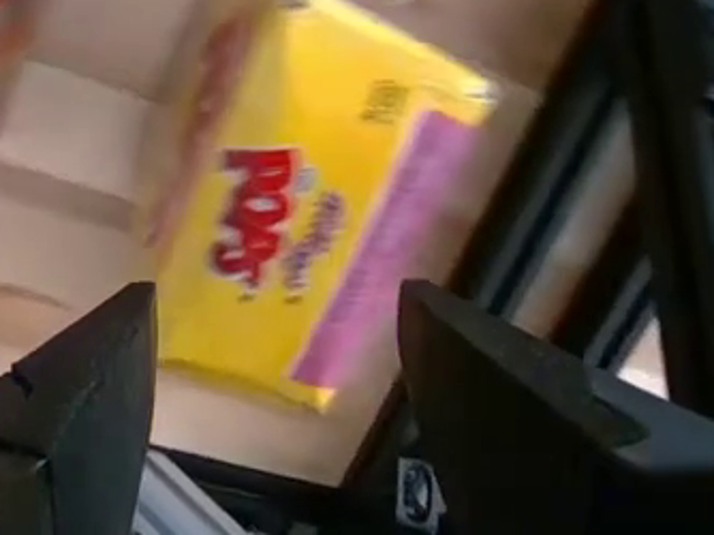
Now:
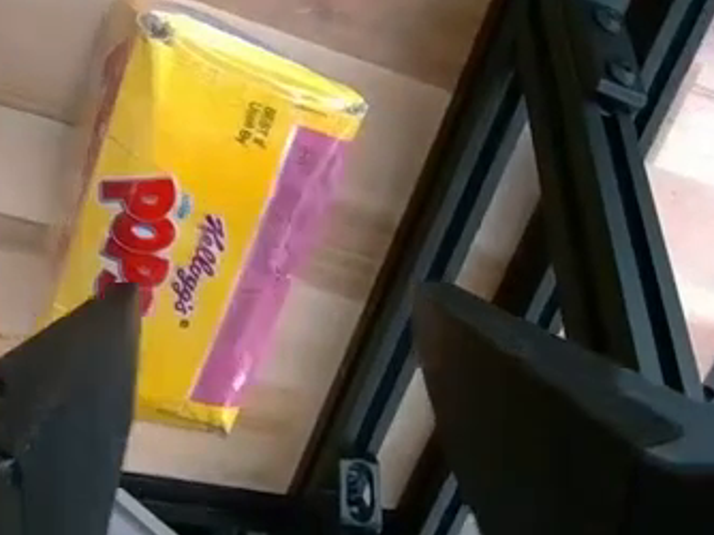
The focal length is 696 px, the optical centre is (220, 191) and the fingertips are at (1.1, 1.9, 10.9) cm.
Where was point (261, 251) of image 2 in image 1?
[376, 232]
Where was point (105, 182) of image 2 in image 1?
[227, 152]
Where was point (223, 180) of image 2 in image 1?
[347, 157]
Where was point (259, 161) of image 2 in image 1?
[385, 140]
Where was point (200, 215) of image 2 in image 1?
[320, 191]
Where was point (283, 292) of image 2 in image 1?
[389, 276]
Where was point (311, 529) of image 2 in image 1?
[360, 527]
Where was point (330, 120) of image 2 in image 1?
[457, 104]
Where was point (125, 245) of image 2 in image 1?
[242, 215]
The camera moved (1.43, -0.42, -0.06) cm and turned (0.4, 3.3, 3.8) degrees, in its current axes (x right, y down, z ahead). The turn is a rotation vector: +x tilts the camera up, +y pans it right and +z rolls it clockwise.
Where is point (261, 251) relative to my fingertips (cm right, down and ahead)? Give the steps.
Same point in image 1: (376, 232)
Lens distortion: small
Corrected for the turn = (376, 232) rotated by (-0.4, -3.3, -3.8) degrees = (337, 227)
Parallax in x = 337 - 261 = 76 px
Pixels from centre = 337 - 220 = 117 px
Depth = (focal length * move right - pixels from centre * move ahead) / parallax = (696 * 1.43 - 117 * (-0.06)) / 76 = (995.28 - (-7.02)) / 76 = 1002.3 / 76 = 13.2 cm
Right of the camera = (x - centre x) * depth / focal length = (261 - 220) * 13.2 / 696 = 0.8 cm
Down from the camera = (y - centre y) * depth / focal length = (251 - 191) * 13.2 / 696 = 1.1 cm
Offset = (right, down, depth) - fingertips = (0.8, 1.1, 13.2) - (1.1, 1.9, 10.9) = (-0.3, -0.8, 2.3) cm
Between the fingers? no
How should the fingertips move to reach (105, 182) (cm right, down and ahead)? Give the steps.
Same point in image 1: (227, 152)
Lens distortion: small
Corrected for the turn = (227, 152) rotated by (-0.4, -3.3, -3.8) degrees = (184, 158)
Parallax in x = 184 - 105 = 79 px
Pixels from centre = 184 - 220 = -36 px
Depth = (focal length * move right - pixels from centre * move ahead) / parallax = (696 * 1.43 - (-36) * (-0.06)) / 79 = (995.28 - 2.16) / 79 = 993.12 / 79 = 12.6 cm
Right of the camera = (x - centre x) * depth / focal length = (105 - 220) * 12.6 / 696 = -2.1 cm
Down from the camera = (y - centre y) * depth / focal length = (182 - 191) * 12.6 / 696 = -0.2 cm
Offset = (right, down, depth) - fingertips = (-2.1, -0.2, 12.6) - (1.1, 1.9, 10.9) = (-3.2, -2.1, 1.7) cm
Between the fingers? no
